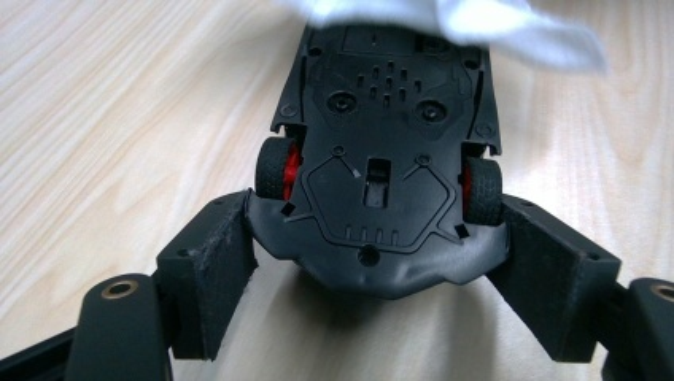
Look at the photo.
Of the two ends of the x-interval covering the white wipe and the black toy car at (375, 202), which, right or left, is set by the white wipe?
right
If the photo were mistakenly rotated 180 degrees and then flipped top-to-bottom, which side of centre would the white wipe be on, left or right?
left
